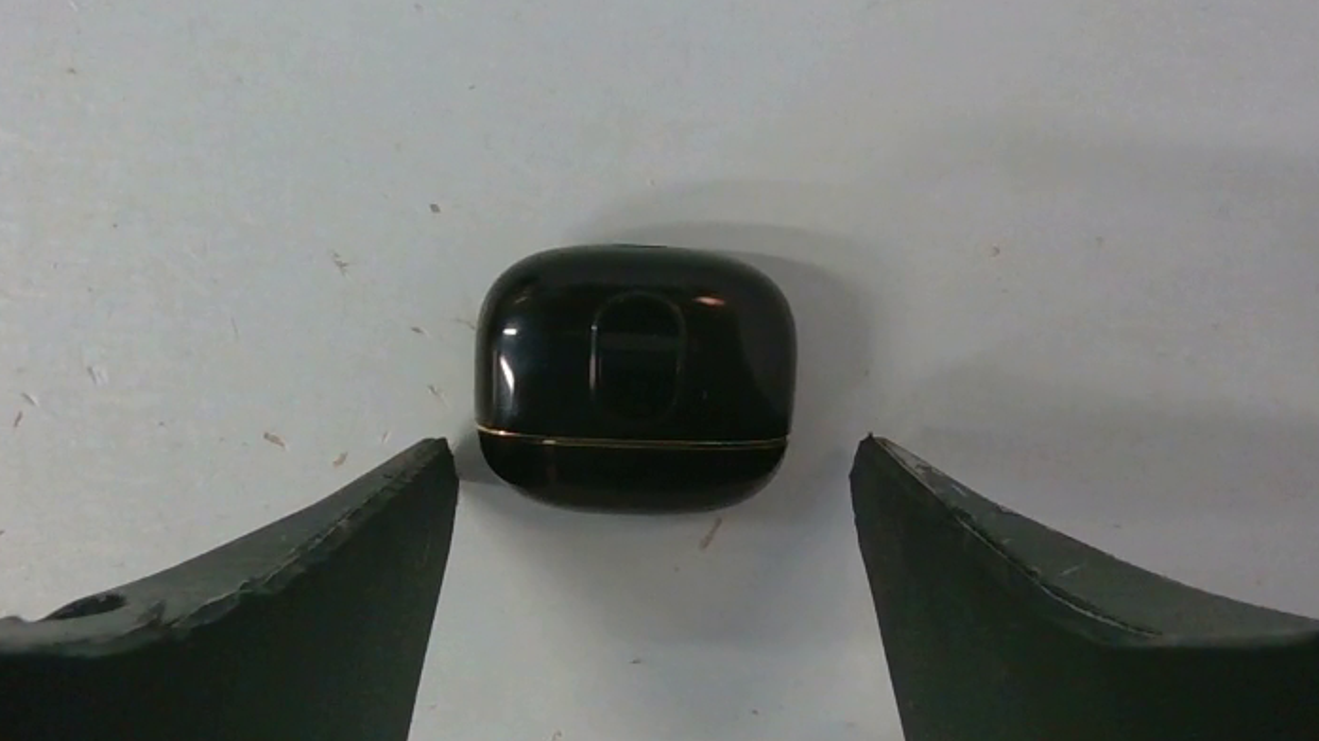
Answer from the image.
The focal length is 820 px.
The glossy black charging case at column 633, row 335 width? 52 mm
